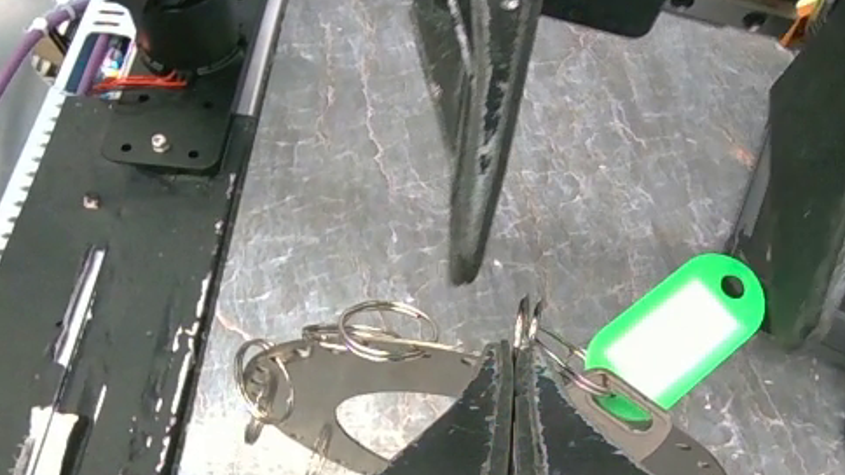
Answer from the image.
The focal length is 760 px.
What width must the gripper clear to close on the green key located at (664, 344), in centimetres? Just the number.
2.2
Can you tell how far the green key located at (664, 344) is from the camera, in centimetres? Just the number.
16.6
